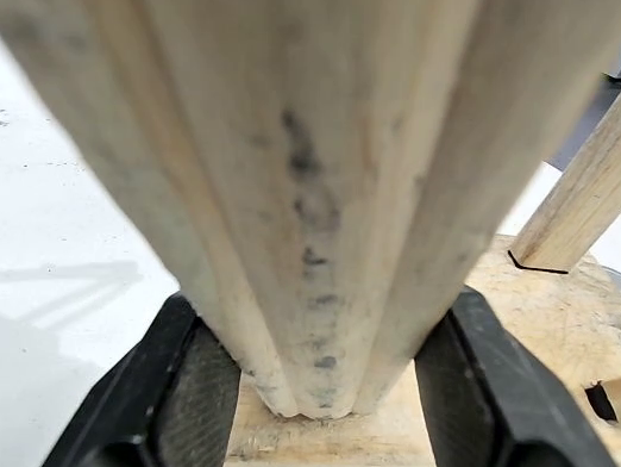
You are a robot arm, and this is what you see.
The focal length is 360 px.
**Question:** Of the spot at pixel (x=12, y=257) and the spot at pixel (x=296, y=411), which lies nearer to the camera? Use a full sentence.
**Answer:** Of the spot at pixel (x=12, y=257) and the spot at pixel (x=296, y=411), the camera is closer to the spot at pixel (x=296, y=411).

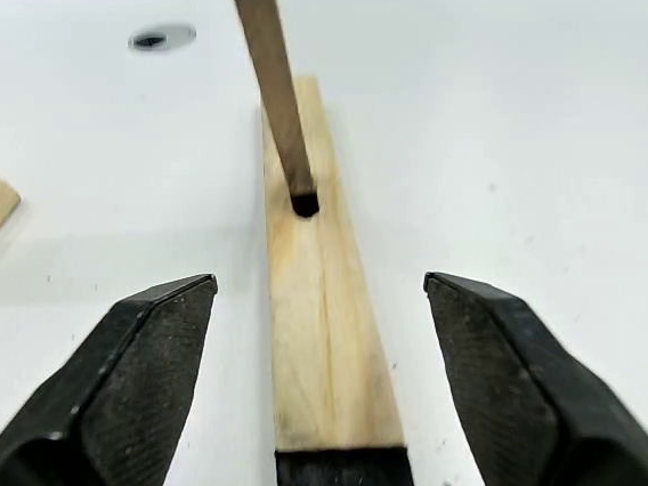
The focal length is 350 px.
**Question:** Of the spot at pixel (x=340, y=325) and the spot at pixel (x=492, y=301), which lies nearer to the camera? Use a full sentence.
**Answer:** Of the spot at pixel (x=340, y=325) and the spot at pixel (x=492, y=301), the camera is closer to the spot at pixel (x=492, y=301).

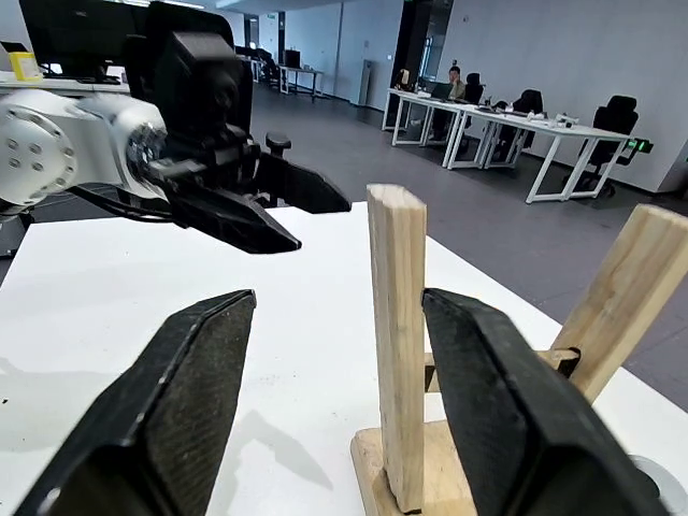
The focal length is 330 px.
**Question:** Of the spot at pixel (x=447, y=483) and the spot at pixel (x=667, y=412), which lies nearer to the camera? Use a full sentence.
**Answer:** Of the spot at pixel (x=447, y=483) and the spot at pixel (x=667, y=412), the camera is closer to the spot at pixel (x=447, y=483).

